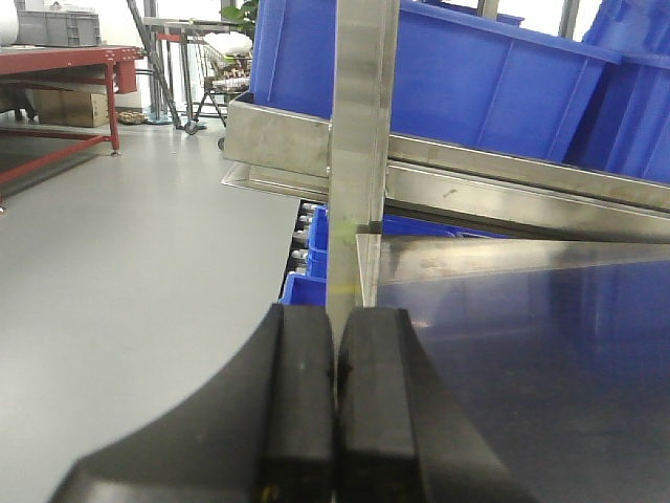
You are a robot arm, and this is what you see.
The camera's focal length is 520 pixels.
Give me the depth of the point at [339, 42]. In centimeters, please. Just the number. 51.5
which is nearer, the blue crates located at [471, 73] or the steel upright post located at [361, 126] steel upright post
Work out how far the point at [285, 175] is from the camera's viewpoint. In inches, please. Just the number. 24.8
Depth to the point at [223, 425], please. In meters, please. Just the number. 0.073
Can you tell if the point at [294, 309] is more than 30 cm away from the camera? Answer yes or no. no
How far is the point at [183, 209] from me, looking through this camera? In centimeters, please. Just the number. 272.7
